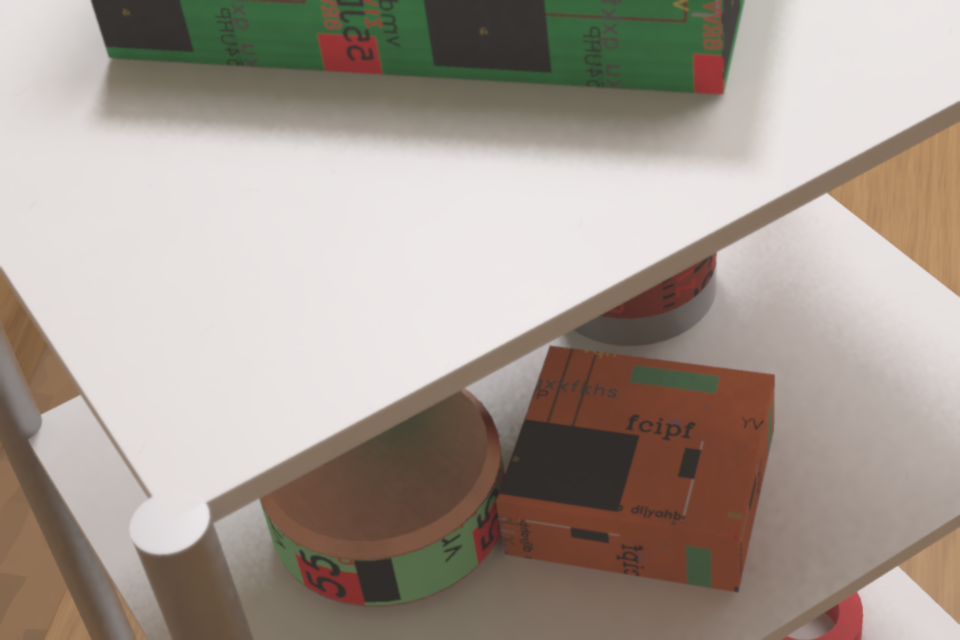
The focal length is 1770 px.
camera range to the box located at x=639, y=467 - 592 mm
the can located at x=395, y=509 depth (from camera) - 586 mm
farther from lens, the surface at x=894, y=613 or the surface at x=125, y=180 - the surface at x=894, y=613
